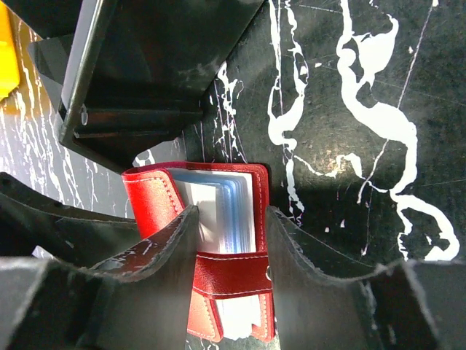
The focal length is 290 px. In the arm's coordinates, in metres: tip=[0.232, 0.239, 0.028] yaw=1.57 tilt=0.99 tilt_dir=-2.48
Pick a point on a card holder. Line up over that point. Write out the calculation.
Card holder: at (223, 276)
Spot straight below the gripper: (232, 215)
Gap right in the image ≈ 0.005 m (measured parallel to the ground, though from here the point appears left of the landing spot)
Gap up in the image ≈ -0.028 m
Image right, in the arm's axes = (cos(yaw), sin(yaw)) = (cos(1.57), sin(1.57)) = (0.001, 1.000)
Image up, in the arm's axes = (-sin(yaw), cos(yaw)) = (-1.000, 0.001)
Move = gap right × image right + gap up × image up = 0.005 × (0.001, 1.000) + (-0.028) × (-1.000, 0.001) = (0.028, 0.005) m
Target = tip + move = (0.232, 0.239) + (0.028, 0.005) = (0.260, 0.244) m
Length of the move = √(0.028² + 0.005²) = 0.028 m
Lined up before moving (within 0.02 m)? 0.028 ≥ 0.02, so no
